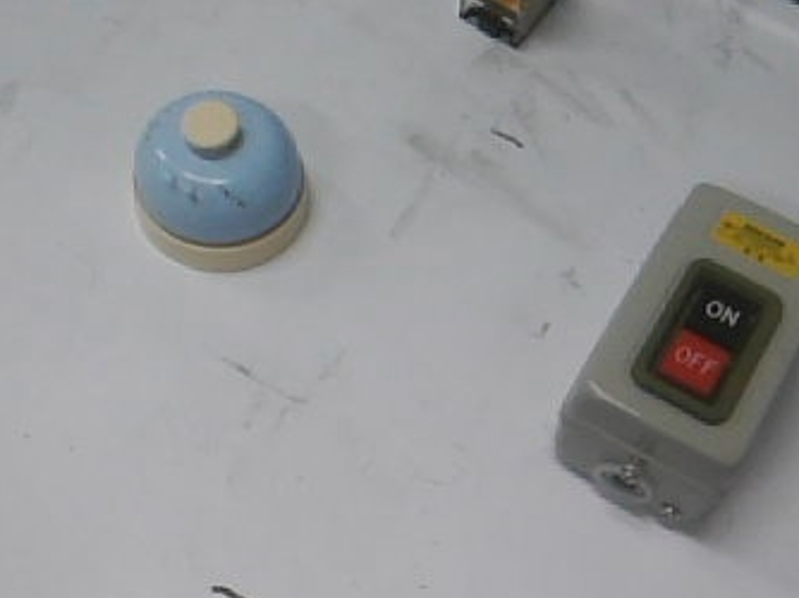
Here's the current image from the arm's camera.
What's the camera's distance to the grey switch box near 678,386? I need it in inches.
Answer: about 14.0 in
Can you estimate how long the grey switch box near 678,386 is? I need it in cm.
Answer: about 10.7 cm
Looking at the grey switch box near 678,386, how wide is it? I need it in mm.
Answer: about 55 mm
